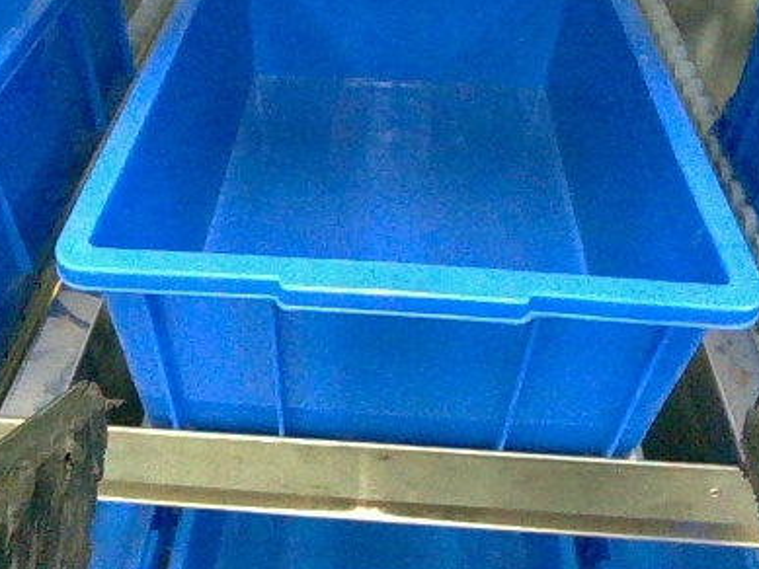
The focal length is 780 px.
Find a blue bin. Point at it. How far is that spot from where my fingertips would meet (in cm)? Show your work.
Where the fingertips would meet: at (412, 402), depth ~ 10.2 cm
Blue bin: at (399, 199), depth ~ 68.0 cm
Forward = object depth - fingertip depth = 68.0 - 10.2 = 57.8 cm
Right of the fingertips ~ 3.9 cm
Down from the fingertips ~ -5.5 cm
Straight-line distance = sqrt(forward**2 + right**2 + down**2) = sqrt(57.8**2 + 3.9**2 + (-5.5)**2) = 58.2 cm
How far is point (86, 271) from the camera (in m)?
0.380
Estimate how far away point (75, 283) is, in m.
0.387
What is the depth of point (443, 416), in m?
0.452
